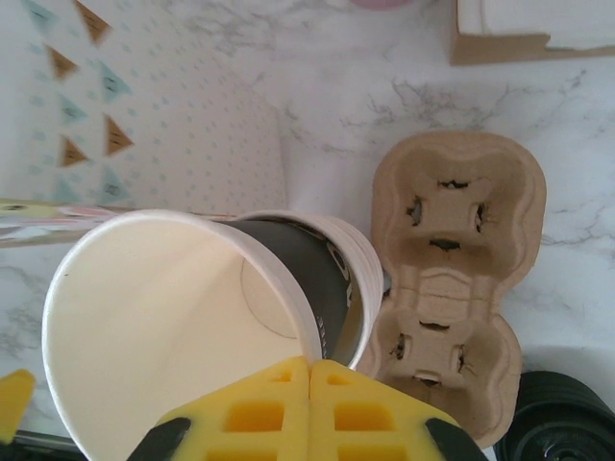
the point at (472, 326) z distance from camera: 28.4 centimetres
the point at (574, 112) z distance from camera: 29.6 centimetres
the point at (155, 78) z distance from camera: 18.4 centimetres
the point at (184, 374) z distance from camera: 14.8 centimetres
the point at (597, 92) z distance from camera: 29.2 centimetres
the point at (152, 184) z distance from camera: 18.0 centimetres
